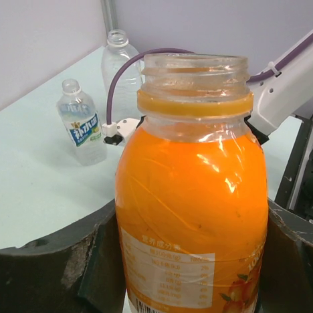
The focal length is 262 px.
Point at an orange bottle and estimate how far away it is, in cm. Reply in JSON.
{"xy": [192, 201], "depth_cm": 8.3}
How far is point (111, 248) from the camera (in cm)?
10.3
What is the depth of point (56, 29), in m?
0.723
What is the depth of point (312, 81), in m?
0.297
